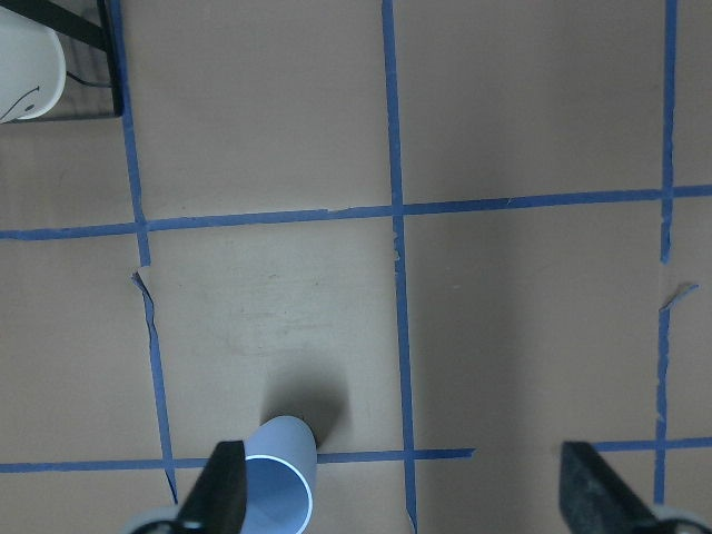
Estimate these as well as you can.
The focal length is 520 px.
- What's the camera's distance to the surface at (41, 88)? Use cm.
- 37.5 cm.
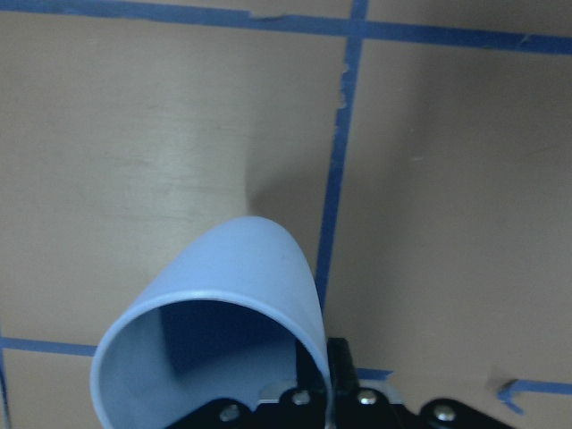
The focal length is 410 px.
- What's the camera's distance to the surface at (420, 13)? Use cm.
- 24.5 cm.
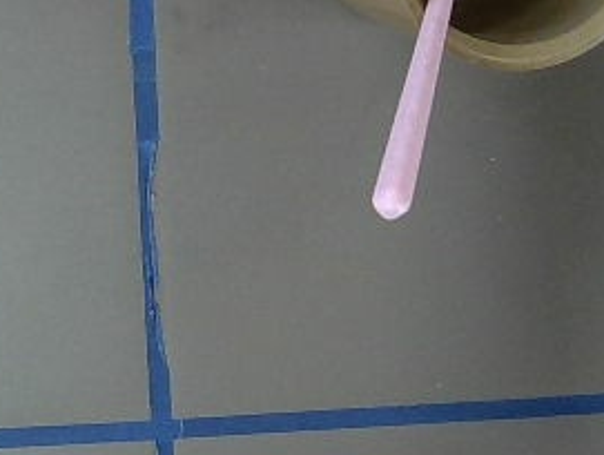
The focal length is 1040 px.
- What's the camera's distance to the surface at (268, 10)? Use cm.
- 43.8 cm.
